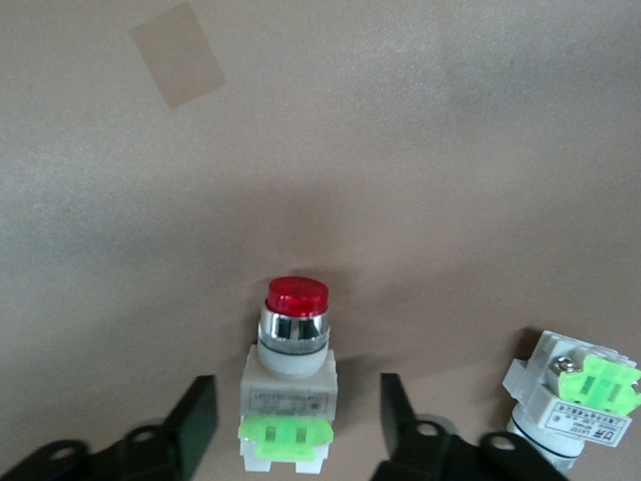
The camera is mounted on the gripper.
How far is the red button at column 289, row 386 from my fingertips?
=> That's about 0.022 metres.
